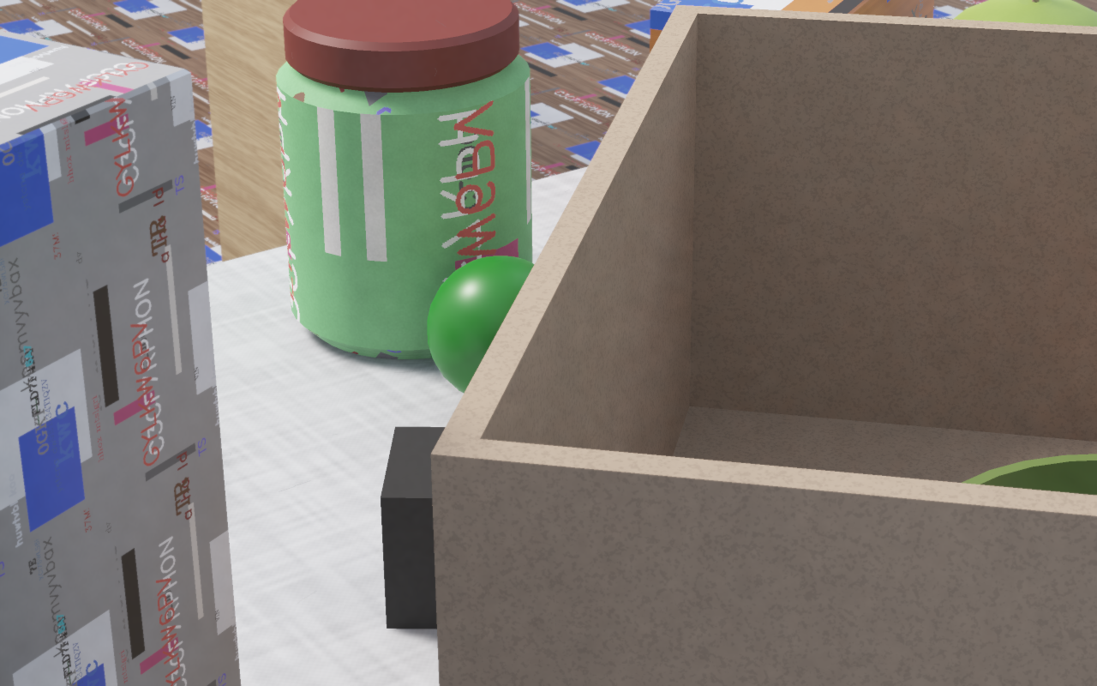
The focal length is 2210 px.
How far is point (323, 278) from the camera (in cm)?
66.6
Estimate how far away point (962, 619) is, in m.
0.358
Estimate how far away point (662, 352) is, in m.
0.574
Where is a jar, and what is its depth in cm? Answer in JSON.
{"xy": [398, 159], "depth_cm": 64.0}
